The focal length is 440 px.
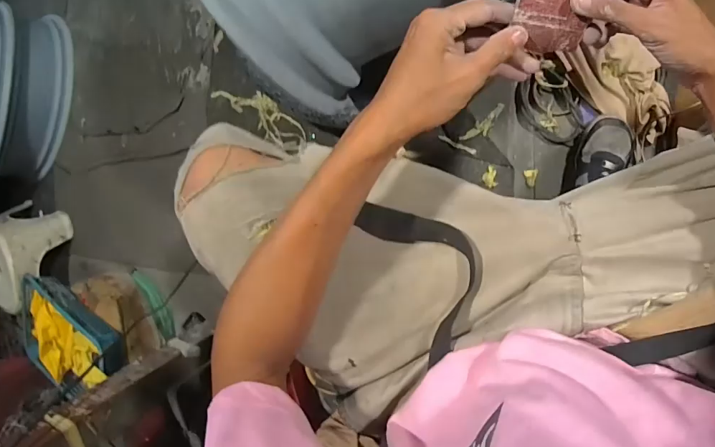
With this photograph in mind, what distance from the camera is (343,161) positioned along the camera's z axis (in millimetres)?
312

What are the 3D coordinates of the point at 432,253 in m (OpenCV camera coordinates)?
(0.071, 0.029, 0.415)

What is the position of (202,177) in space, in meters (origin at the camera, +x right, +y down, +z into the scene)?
(-0.144, -0.040, 0.384)

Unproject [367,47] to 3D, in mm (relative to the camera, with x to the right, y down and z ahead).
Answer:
(3, -172, 415)

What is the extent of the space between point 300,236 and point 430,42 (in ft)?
0.55

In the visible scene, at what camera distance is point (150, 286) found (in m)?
0.94

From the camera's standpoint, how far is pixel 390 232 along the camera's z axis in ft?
1.38

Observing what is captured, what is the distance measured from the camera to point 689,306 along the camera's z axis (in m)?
0.30

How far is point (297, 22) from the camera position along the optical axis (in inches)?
13.24

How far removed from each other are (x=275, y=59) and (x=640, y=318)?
38.6 cm

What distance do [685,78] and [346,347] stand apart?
1.254 ft

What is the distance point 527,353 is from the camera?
0.29 m

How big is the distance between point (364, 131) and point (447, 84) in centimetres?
6.6

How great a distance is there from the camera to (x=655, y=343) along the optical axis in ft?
1.08

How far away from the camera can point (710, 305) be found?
29.6 centimetres

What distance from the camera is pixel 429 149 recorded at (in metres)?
0.72
